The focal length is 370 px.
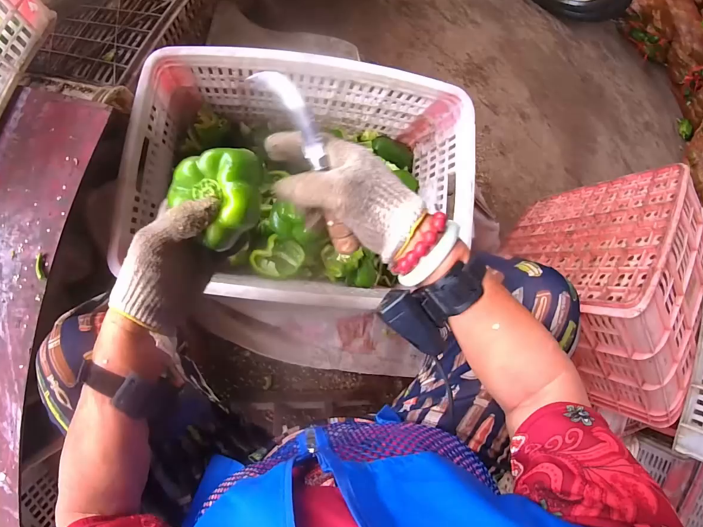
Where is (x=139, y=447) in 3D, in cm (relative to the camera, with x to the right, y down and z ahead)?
(-18.1, 16.5, 25.3)

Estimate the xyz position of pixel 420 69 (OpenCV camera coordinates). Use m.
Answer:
(0.193, -0.493, 0.831)

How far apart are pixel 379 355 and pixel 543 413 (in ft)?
1.84

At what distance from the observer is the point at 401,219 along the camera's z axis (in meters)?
0.29

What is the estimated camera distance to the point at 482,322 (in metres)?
0.30

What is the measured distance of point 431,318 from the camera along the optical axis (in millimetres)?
315

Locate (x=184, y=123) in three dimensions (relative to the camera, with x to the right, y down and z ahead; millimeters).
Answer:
(-307, -268, 602)

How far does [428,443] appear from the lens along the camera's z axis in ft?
0.89

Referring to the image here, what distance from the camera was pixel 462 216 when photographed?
0.53 metres

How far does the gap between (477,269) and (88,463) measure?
1.196 feet

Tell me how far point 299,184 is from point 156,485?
1.063 ft

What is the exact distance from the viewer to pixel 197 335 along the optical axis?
713mm

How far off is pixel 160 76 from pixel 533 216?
0.84 m

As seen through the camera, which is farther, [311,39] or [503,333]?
[311,39]

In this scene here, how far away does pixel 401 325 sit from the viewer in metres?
0.31

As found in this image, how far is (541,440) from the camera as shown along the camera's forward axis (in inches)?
9.16

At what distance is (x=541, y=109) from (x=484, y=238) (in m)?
0.45

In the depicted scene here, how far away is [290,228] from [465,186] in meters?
0.30

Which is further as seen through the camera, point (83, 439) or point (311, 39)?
point (311, 39)

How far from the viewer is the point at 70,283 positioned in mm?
597
